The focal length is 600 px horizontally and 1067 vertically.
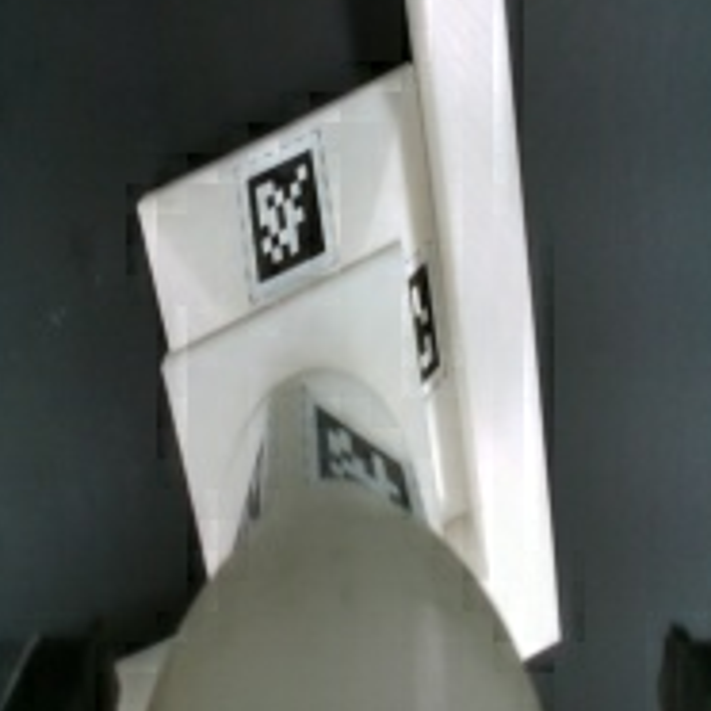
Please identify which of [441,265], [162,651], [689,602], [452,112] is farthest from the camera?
[689,602]

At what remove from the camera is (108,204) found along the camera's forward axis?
0.609ft

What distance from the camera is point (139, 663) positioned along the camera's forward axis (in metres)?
0.20

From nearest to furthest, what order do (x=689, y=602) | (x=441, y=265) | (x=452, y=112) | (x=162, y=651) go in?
1. (x=452, y=112)
2. (x=441, y=265)
3. (x=162, y=651)
4. (x=689, y=602)

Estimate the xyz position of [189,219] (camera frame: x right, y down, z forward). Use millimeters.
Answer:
(-49, -22, 177)

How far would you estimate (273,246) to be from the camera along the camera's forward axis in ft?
0.57

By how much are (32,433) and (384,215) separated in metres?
0.12

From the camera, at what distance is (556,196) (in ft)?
0.64

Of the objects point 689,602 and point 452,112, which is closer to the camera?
point 452,112

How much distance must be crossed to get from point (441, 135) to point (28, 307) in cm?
13.1

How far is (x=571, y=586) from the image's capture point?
8.76 inches

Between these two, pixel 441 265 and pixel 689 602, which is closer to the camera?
pixel 441 265

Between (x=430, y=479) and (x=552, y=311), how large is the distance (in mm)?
80

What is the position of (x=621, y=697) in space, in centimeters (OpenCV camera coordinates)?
(10.1, 7.3, 23.3)

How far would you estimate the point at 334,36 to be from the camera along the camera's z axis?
0.18 metres

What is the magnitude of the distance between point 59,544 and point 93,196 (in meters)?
0.07

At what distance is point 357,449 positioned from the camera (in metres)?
0.11

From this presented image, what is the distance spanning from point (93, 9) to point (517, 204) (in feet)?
0.41

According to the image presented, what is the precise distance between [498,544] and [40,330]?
148 millimetres

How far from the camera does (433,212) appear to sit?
18.4 centimetres

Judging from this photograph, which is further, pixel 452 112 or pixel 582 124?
pixel 582 124

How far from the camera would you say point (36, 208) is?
184mm

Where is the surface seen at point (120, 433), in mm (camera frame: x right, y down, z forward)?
(-78, 15, 199)
